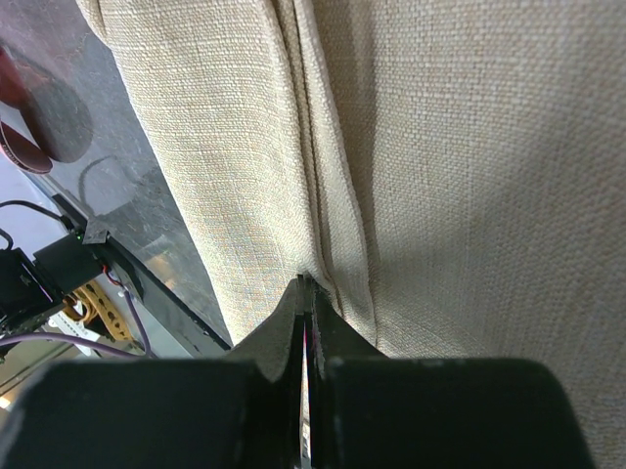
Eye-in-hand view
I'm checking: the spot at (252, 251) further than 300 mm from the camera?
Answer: No.
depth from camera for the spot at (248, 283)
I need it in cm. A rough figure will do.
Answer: Roughly 16 cm.
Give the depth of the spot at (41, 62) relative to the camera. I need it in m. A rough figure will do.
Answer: 0.25 m from the camera.
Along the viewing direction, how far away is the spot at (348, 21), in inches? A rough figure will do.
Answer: Depth: 3 in.
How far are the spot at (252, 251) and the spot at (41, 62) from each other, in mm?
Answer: roughly 217 mm
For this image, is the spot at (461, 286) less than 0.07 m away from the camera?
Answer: No.
